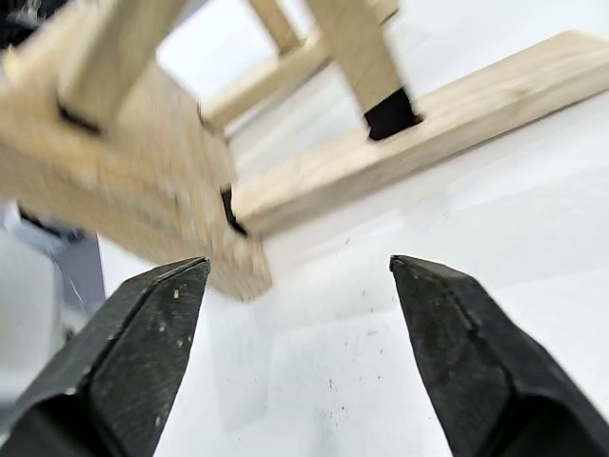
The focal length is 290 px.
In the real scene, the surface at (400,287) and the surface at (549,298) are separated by 2.6in, point to point.
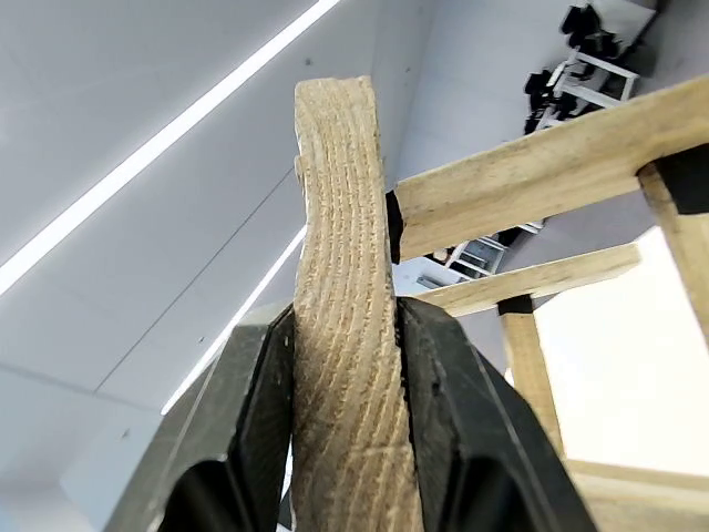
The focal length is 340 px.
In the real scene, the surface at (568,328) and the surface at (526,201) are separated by 22.5in, point to point.
